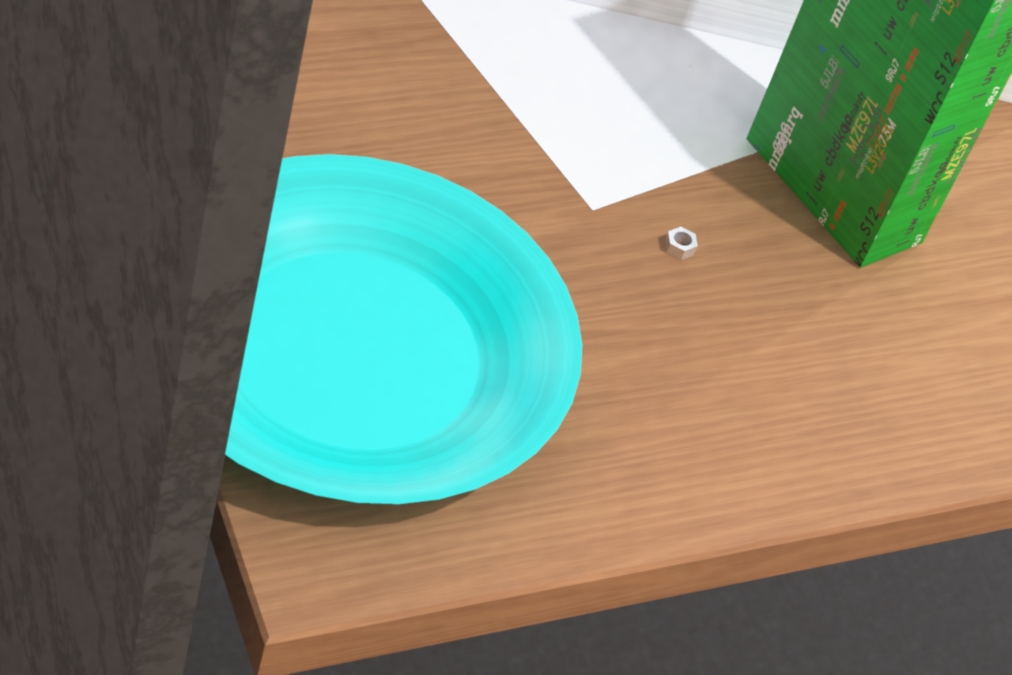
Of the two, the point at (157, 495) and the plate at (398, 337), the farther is the plate at (398, 337).
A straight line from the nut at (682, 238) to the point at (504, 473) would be nineteen centimetres long.
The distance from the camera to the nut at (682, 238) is one hundred two centimetres.
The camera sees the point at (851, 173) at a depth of one hundred one centimetres.
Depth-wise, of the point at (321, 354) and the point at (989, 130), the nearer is the point at (321, 354).
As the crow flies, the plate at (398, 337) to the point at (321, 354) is four centimetres.
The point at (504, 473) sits eighty-eight centimetres from the camera.
